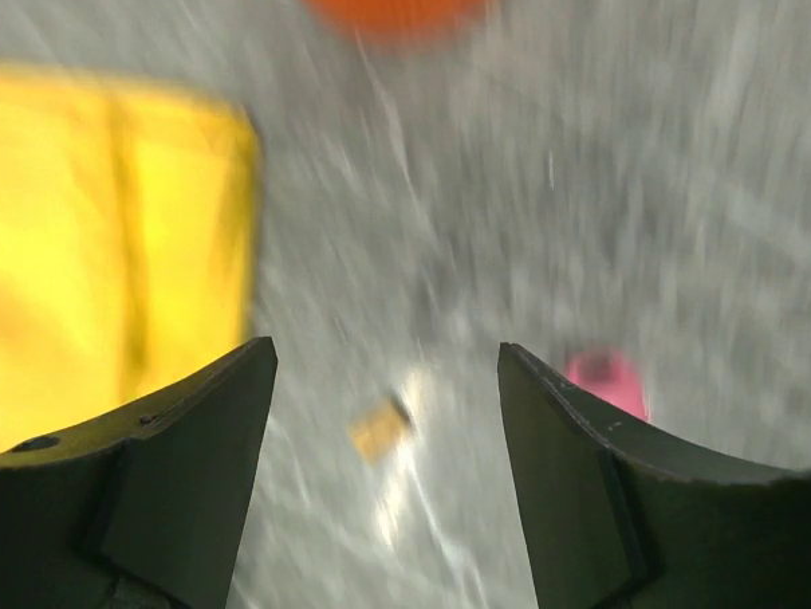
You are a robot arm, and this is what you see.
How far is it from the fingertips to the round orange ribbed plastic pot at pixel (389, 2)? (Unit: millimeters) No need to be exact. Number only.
194
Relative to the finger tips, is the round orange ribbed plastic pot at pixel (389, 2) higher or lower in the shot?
higher
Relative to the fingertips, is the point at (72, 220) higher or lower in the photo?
higher
